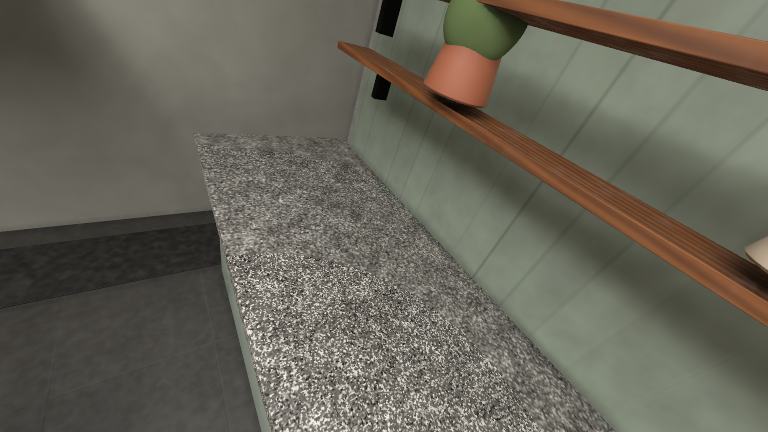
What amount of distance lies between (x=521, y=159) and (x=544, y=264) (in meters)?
0.470

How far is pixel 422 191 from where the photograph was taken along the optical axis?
1.249 m

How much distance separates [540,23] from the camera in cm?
49.5

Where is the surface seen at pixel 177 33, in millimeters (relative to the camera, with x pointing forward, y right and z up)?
(1516, -1119, 989)

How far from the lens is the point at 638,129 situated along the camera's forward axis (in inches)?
25.45

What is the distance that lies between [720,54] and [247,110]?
2173 millimetres

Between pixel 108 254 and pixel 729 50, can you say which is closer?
pixel 729 50

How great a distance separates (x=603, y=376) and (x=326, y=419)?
2.452 ft

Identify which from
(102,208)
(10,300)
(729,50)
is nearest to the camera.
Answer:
(729,50)

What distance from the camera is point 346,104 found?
2309mm

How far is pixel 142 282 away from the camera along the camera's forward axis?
5.453 ft

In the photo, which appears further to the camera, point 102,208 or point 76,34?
point 102,208

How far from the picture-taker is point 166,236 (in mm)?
1944

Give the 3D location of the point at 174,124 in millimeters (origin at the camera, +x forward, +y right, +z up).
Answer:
(1770, -1326, 579)

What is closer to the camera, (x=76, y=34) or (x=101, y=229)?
(x=76, y=34)

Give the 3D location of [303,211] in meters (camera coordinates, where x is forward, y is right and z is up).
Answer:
(1.111, -0.320, 0.018)

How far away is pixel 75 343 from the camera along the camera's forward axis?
134.5 cm

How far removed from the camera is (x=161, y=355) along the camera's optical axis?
1406 millimetres

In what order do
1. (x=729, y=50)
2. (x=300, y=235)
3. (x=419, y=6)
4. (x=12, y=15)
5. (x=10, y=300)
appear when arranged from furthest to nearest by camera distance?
(x=10, y=300) → (x=12, y=15) → (x=419, y=6) → (x=300, y=235) → (x=729, y=50)

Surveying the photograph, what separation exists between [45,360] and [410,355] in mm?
1702

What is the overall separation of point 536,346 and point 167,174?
235.0cm

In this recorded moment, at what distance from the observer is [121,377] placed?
129.6cm

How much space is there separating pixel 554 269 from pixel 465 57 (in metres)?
0.651
